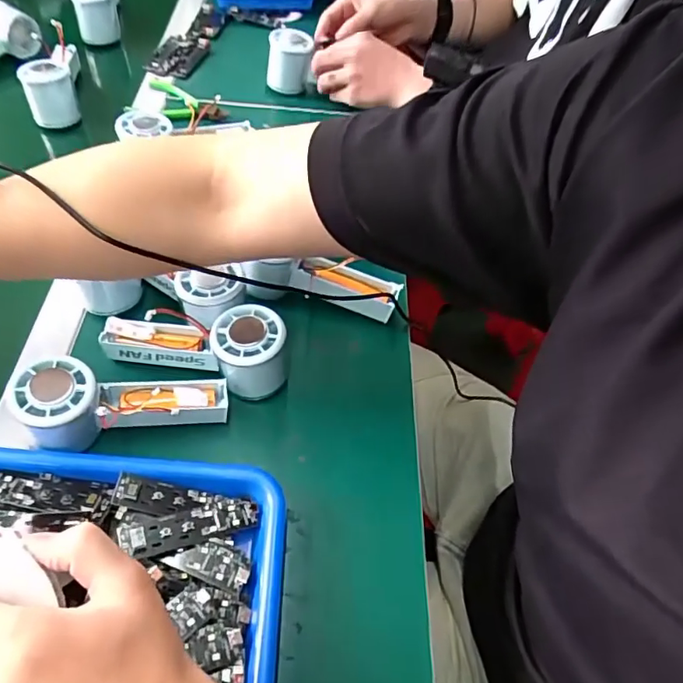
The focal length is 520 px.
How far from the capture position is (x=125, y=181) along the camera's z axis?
0.952 feet

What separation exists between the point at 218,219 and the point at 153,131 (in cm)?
27.3

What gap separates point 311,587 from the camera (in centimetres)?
34.8

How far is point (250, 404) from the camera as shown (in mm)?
421

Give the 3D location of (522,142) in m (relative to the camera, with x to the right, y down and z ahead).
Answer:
(0.078, -0.087, 0.242)

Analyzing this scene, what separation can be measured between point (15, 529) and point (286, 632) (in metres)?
0.183

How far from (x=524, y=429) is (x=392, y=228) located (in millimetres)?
129

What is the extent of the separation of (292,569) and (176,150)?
281 millimetres

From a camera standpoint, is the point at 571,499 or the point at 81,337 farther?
the point at 81,337

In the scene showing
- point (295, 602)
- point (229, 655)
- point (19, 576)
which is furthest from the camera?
point (295, 602)

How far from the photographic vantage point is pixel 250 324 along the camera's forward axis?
39.7cm

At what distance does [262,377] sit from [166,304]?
0.120m

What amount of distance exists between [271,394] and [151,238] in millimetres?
165

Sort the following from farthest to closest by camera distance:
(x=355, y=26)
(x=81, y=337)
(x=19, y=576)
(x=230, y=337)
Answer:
(x=355, y=26)
(x=81, y=337)
(x=230, y=337)
(x=19, y=576)

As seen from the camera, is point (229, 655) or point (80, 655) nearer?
point (80, 655)

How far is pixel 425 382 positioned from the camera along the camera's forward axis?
2.258 feet

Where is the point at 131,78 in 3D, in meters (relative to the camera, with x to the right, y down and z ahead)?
(-0.334, -0.413, 0.806)

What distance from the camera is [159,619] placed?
9.02 inches

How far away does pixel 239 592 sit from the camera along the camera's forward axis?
12.67 inches

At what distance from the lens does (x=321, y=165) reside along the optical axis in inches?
10.98

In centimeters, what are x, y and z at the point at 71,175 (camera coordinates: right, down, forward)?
(-15.8, -9.6, 29.1)

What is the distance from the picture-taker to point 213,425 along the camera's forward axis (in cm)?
39.9

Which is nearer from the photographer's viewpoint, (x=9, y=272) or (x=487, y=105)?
(x=487, y=105)
